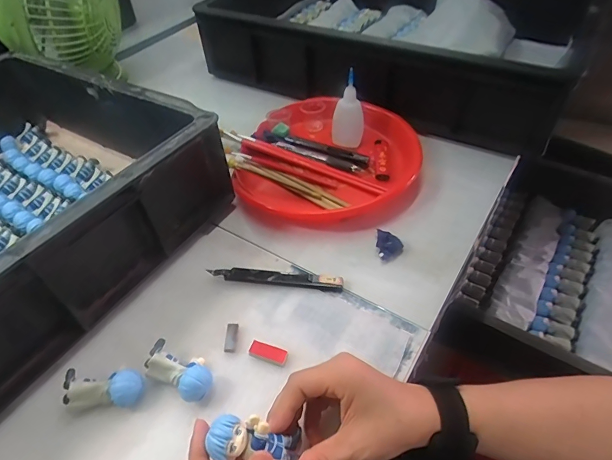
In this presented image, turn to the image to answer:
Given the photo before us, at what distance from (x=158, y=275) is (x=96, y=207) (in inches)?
4.49

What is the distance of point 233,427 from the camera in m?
0.26

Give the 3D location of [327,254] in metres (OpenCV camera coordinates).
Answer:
(0.024, 0.027, 0.441)

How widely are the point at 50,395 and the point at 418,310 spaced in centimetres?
34.2

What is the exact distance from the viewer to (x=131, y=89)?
0.48 meters

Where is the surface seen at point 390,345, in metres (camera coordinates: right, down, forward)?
(0.077, 0.105, 0.366)

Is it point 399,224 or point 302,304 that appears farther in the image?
point 399,224

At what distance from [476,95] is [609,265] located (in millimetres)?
384

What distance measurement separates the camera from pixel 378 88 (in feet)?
1.96

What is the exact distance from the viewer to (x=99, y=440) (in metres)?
0.32

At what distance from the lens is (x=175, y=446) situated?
0.32m

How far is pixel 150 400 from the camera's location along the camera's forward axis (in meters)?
0.34

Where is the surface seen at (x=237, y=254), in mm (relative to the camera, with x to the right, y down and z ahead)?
(-78, 27, 454)

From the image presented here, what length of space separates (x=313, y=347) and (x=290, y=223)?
16.1cm

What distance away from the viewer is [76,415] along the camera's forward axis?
329 millimetres

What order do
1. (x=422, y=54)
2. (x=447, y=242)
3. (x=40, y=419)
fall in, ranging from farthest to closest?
(x=422, y=54) > (x=447, y=242) > (x=40, y=419)

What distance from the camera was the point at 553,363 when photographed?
0.52m

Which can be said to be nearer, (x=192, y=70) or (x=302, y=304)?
(x=302, y=304)

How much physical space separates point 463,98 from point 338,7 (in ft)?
1.56

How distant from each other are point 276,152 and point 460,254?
0.28 metres

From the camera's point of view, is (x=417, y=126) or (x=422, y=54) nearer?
(x=422, y=54)

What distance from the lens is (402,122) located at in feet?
1.85

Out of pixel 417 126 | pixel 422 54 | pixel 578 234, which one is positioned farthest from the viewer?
pixel 578 234
